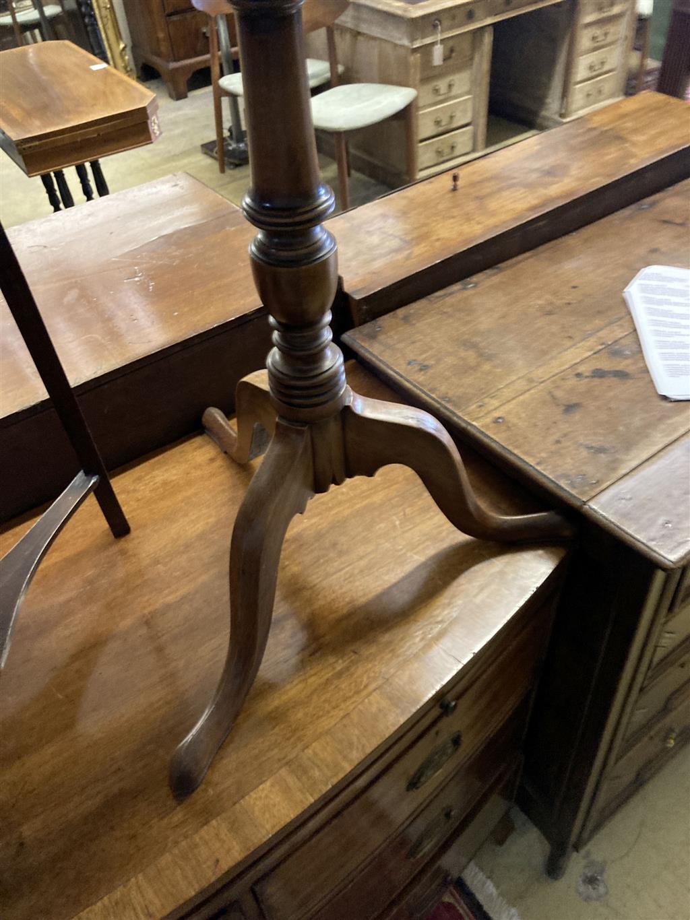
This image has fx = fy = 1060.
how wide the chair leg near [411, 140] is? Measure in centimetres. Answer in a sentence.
In reality, the chair leg near [411, 140] is 4 cm wide.

